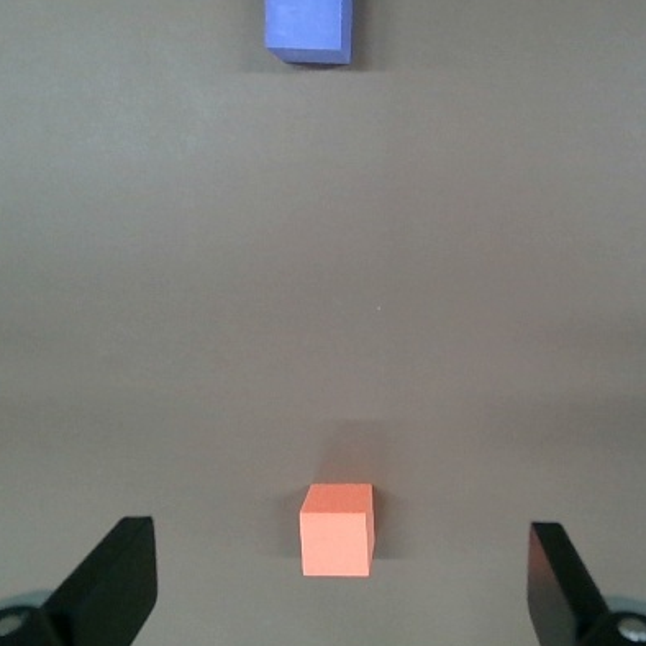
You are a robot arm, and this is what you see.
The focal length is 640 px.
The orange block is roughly 7 cm across.
